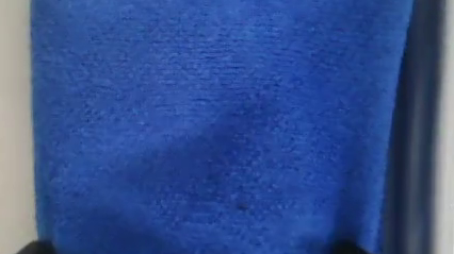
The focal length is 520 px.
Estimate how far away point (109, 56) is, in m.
0.103
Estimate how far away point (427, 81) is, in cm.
13.0
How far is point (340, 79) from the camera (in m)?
0.106
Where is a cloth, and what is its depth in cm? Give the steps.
Position in the image: (215, 152)
Edges: (35, 161), (387, 161)
Apparent size = 387 - 35 = 352 px
Real size ≈ 7.4 cm
Depth = focal length · real size / apparent size = 520 · 7.4 / 352 = 10.9 cm
